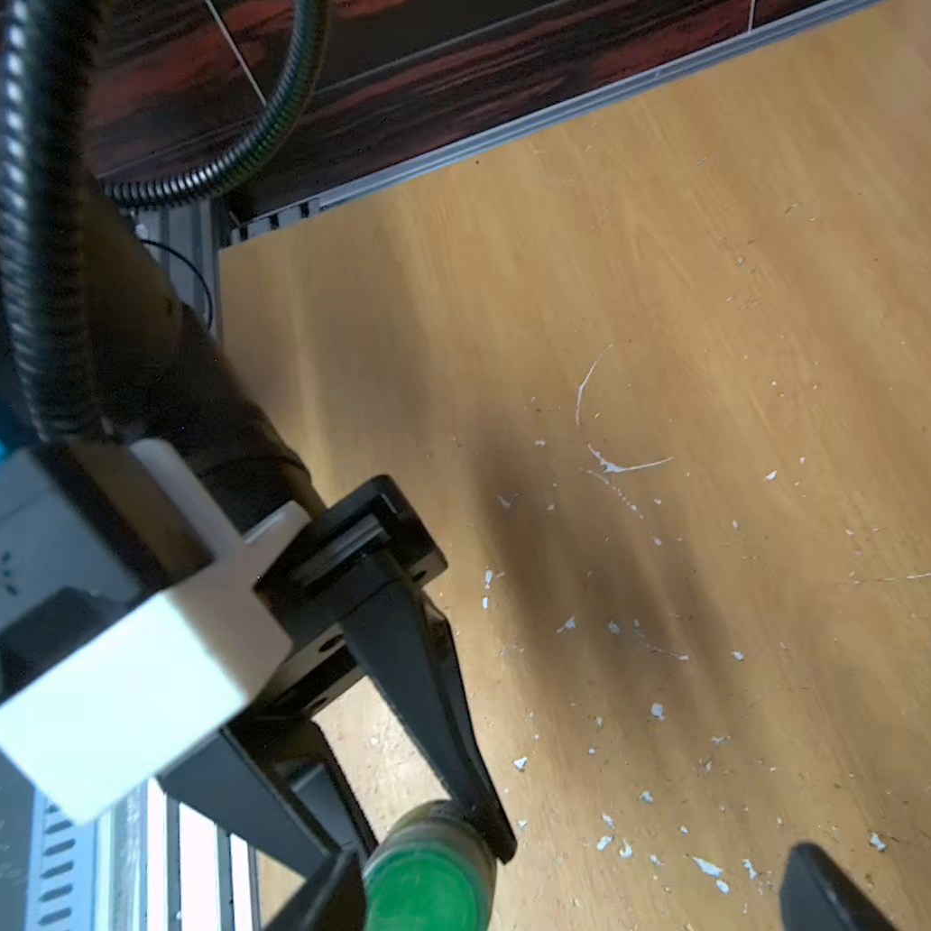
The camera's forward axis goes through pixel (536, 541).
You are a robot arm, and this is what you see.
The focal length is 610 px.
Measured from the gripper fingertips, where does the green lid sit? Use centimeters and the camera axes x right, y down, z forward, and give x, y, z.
(-3.0, 2.6, 4.3)
